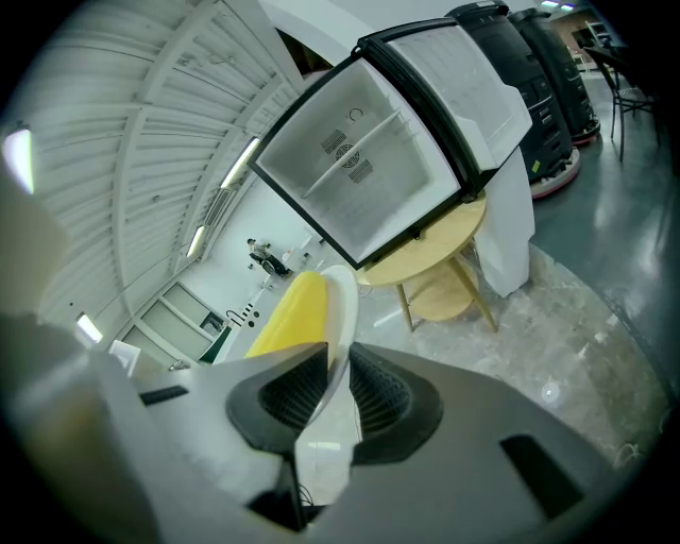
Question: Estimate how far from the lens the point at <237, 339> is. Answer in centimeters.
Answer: 191

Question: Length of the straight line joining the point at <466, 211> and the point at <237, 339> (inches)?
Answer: 103

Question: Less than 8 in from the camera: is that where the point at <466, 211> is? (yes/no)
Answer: no

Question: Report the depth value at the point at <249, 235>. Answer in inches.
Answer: 156

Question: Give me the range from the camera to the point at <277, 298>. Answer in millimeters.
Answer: 2910

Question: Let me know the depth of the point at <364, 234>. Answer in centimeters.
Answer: 59

